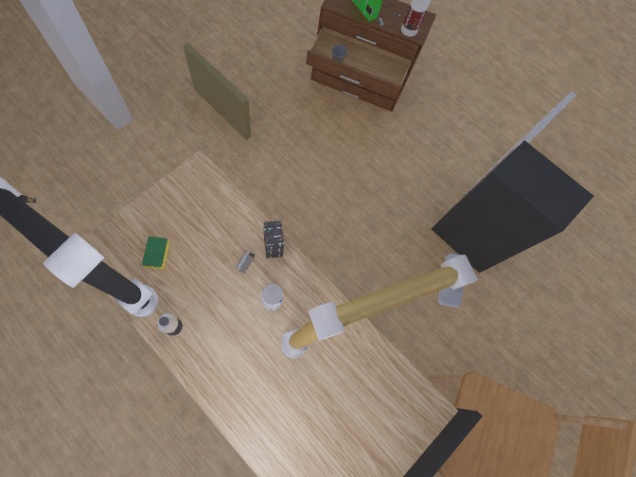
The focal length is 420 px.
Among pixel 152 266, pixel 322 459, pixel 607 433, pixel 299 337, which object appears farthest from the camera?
pixel 607 433

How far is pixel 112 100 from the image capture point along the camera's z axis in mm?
2325

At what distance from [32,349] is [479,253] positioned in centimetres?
244.1

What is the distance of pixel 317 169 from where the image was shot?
8.545 ft

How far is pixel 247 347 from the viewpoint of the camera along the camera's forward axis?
143.4cm

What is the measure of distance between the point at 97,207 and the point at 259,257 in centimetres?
138.0

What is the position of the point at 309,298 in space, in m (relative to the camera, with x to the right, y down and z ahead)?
(-0.030, 0.217, 1.515)

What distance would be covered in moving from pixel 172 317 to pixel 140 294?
12.7 cm

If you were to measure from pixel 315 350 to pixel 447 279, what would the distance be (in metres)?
0.58

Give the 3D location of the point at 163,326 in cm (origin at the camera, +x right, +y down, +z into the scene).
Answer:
(-49.2, 28.2, 129.6)

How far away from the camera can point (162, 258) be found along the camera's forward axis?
1.46 meters

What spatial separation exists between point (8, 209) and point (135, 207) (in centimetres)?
54.6

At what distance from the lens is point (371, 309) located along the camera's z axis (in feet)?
3.28

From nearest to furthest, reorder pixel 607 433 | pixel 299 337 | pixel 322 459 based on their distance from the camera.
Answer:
1. pixel 299 337
2. pixel 322 459
3. pixel 607 433

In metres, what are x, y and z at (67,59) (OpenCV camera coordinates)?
(-1.325, -0.951, 2.118)

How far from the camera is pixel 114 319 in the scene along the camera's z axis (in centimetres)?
218.0

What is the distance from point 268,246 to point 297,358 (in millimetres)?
400

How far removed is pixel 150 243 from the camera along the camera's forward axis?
147.5 centimetres

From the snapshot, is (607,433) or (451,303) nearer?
(451,303)

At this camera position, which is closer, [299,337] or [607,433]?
[299,337]

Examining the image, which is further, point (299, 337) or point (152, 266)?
point (152, 266)

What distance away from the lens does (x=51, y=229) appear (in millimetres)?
940

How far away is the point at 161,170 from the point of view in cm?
248.6
